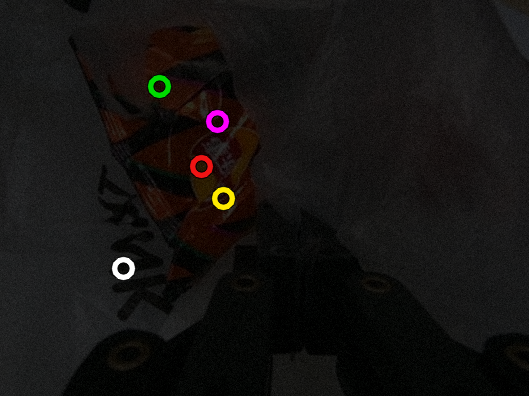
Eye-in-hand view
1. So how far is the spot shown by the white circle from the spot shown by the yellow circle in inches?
3.6
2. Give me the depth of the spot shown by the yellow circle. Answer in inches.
6.2
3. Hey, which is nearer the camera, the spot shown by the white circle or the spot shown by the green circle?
spot shown by the green circle
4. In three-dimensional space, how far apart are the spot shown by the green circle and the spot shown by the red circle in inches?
1.7
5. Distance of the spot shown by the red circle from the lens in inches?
6.3
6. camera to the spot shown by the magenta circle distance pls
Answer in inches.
6.3
